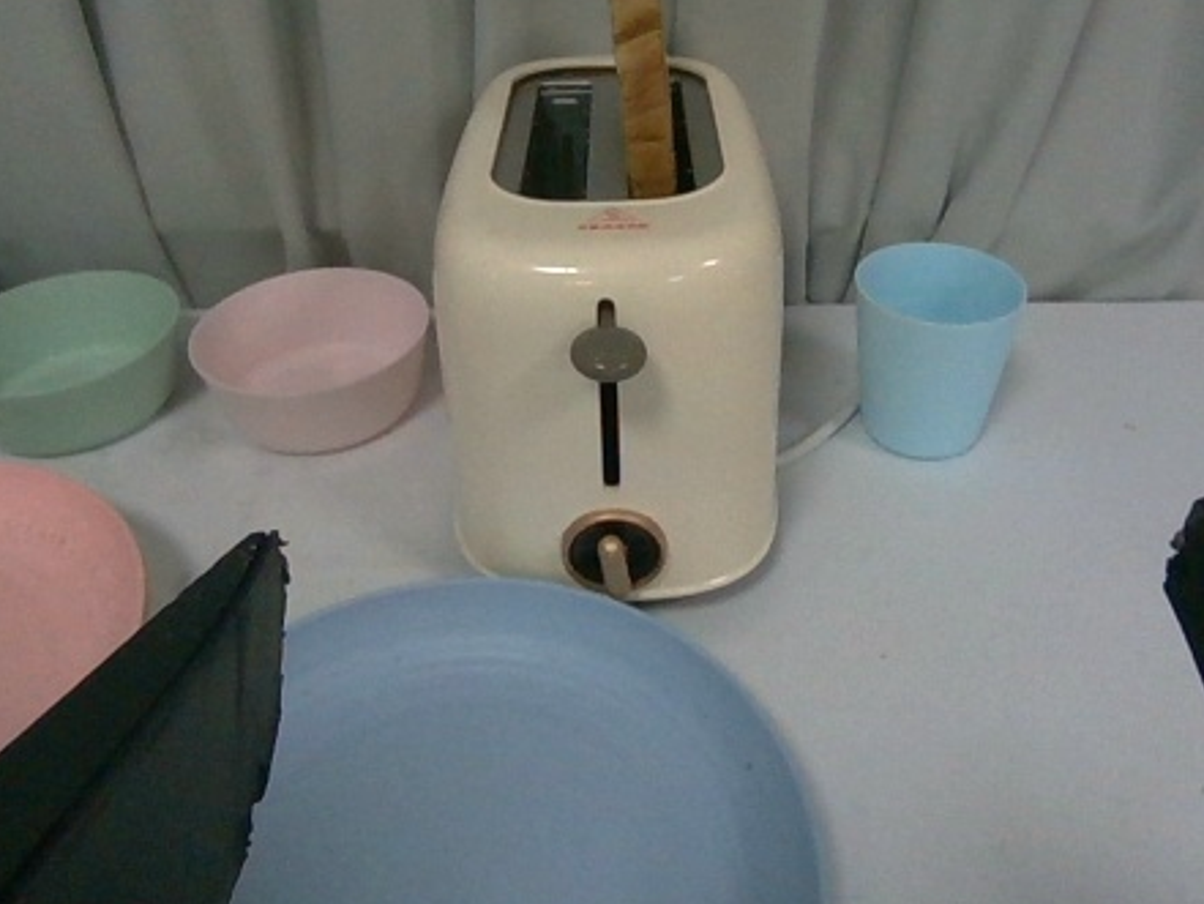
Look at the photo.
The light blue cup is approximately 0.06m in width.
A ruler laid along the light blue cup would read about 0.10m.
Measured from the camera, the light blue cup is 0.48m away.
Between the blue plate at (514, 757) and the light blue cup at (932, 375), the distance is 0.24m.
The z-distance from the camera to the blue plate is 0.37m.
